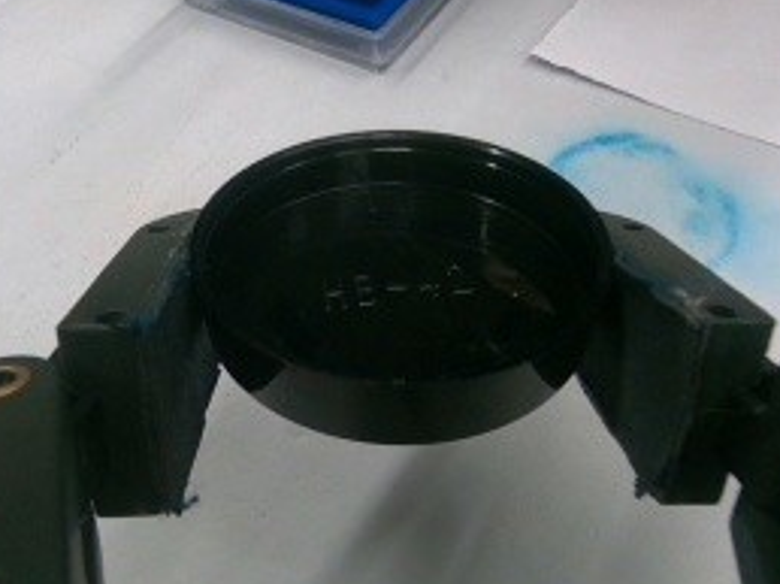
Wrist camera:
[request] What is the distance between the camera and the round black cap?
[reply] 10 centimetres
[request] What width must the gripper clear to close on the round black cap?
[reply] 6 centimetres
